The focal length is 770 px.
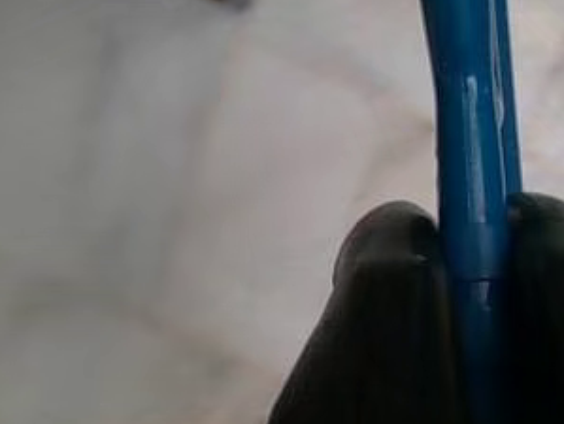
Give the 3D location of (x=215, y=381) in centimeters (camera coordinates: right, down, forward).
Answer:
(-5.3, 14.0, 64.3)

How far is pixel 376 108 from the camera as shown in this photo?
0.660 m

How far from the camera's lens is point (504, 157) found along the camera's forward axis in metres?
0.089

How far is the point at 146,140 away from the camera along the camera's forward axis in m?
0.684

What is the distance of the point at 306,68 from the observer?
0.672 meters

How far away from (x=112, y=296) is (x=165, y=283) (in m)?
0.047

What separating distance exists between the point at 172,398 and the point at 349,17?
1.187ft

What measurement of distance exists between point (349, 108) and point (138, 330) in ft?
0.856

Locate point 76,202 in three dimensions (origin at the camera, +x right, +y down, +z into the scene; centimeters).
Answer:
(-17.9, -0.9, 69.1)

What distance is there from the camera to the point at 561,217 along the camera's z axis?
0.078 metres

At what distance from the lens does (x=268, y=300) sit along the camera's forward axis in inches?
25.46

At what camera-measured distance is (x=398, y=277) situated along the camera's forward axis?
6.8 cm

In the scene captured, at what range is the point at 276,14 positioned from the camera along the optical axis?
0.686m

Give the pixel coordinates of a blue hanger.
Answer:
[466,4]
